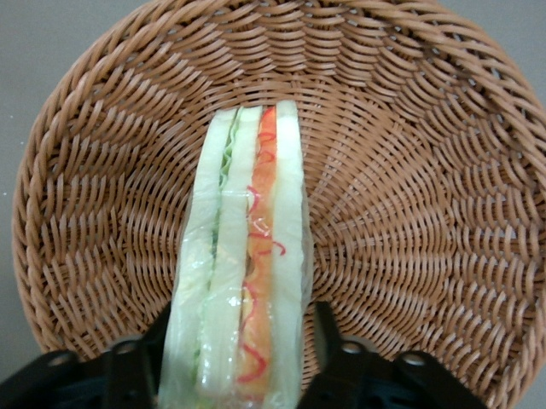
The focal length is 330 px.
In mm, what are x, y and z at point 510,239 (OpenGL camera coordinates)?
(127, -16, -178)

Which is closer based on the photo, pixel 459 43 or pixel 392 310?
pixel 459 43

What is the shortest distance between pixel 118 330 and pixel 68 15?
201 mm

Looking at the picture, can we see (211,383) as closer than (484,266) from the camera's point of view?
Yes

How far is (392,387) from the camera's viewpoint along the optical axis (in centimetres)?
10.0

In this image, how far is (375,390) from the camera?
101mm

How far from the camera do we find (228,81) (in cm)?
19.2

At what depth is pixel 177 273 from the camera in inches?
5.10

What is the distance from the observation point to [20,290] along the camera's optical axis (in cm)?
18.3

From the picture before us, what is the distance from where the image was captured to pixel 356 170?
20.1cm

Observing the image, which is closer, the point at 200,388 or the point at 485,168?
the point at 200,388

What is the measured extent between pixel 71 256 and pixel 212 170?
11.2cm

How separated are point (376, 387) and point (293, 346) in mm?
30

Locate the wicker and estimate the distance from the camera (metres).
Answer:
(410, 213), 0.202 metres

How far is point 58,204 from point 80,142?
0.121 feet

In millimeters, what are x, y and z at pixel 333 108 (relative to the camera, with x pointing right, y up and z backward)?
(34, 59, -195)

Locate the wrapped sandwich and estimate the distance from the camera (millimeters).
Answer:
(246, 273), 124 millimeters

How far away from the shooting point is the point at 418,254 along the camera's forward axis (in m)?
0.209

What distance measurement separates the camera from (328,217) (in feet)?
0.687
